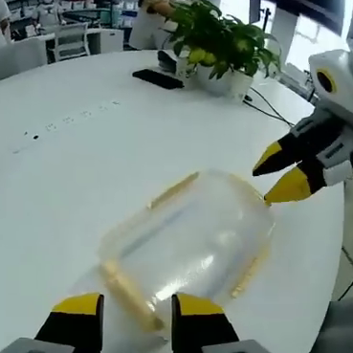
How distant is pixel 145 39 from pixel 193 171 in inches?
52.10

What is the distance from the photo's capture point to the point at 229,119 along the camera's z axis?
526 mm

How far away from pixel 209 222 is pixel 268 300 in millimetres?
137

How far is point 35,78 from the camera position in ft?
1.74

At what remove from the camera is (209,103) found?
565mm

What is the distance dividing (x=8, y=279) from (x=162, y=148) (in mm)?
309

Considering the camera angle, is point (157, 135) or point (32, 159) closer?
point (32, 159)

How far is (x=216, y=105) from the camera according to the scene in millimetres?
571

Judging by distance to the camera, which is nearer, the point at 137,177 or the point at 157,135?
the point at 137,177

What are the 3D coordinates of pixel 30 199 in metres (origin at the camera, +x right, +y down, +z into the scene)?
(-0.196, 0.026, 0.220)

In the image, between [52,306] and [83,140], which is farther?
[83,140]

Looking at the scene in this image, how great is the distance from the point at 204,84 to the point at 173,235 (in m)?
0.56

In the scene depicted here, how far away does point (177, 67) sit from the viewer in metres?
0.67

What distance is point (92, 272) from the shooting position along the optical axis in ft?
0.60

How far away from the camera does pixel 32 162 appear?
0.27 m

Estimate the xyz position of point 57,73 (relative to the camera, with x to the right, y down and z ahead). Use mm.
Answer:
(-411, -401, 581)

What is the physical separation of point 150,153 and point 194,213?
0.13 meters

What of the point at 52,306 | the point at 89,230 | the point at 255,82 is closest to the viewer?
the point at 52,306

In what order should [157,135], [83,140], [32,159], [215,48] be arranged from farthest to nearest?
[215,48], [157,135], [83,140], [32,159]

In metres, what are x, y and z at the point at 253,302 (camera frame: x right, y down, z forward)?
(0.104, 0.149, 0.202)

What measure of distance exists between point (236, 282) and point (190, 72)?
0.67 metres

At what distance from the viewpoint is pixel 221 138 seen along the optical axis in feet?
1.43

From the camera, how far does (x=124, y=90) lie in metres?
0.52
